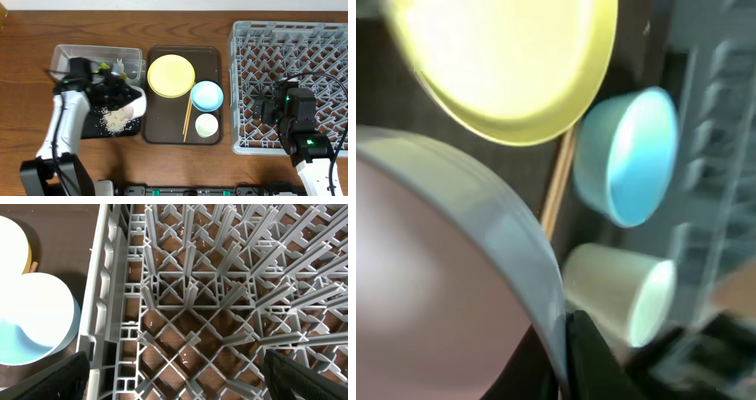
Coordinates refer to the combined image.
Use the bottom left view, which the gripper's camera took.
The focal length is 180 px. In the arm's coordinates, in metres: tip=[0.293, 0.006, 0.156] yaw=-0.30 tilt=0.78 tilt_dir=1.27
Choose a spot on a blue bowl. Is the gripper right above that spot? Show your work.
Blue bowl: at (33, 321)
Spot straight below the gripper: (173, 365)
Error right in the image: about -0.213 m
Error up in the image: about 0.059 m
Image right, in the arm's axes = (cos(yaw), sin(yaw)) = (cos(-0.30), sin(-0.30)) = (0.955, -0.296)
Image up, in the arm's axes = (-sin(yaw), cos(yaw)) = (0.296, 0.955)
Move = error right * image right + error up * image up = -0.213 * (0.955, -0.296) + 0.059 * (0.296, 0.955) = (-0.186, 0.119) m
New position = tip + move = (0.293, 0.006) + (-0.186, 0.119) = (0.107, 0.125) m
Length of the move = sqrt((-0.186)^2 + 0.119^2) = 0.221 m
Lined up (within 0.02 m)? 0.221 >= 0.02, so no
